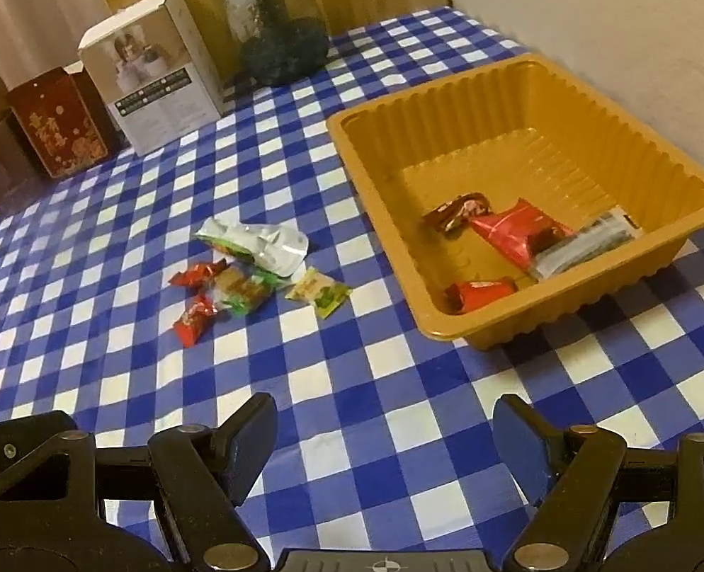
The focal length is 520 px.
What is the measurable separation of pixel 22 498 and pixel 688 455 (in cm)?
11.0

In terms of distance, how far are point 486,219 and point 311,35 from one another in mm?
447

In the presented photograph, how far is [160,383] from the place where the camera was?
1.247ft

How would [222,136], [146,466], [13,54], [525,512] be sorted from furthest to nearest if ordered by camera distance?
[13,54] → [222,136] → [525,512] → [146,466]

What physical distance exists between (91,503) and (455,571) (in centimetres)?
5.1

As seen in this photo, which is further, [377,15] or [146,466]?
[377,15]

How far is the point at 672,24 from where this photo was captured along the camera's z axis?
1.069 ft

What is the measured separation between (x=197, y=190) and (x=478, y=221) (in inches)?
13.23

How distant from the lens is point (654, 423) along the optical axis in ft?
0.813

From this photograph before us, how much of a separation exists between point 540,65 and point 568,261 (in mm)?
217

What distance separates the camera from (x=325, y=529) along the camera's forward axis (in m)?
0.266

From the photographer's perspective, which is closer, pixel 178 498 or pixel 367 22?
pixel 178 498

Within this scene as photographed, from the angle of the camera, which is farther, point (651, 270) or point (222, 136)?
point (222, 136)

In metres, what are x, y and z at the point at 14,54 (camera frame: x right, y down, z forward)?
(-1.074, -0.713, 1.299)

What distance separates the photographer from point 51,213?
2.116ft

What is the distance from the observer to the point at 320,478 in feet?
0.948

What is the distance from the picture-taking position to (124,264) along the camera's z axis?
1.659 feet

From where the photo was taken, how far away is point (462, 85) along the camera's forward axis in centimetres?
44.1

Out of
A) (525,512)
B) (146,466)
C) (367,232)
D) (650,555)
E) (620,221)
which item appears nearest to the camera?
(650,555)

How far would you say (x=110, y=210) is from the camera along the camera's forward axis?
0.594 meters

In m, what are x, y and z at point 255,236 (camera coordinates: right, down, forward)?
(-0.080, -0.041, 0.433)

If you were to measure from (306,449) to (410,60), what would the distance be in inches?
20.67

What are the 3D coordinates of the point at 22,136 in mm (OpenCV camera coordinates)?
(-489, -216, 648)
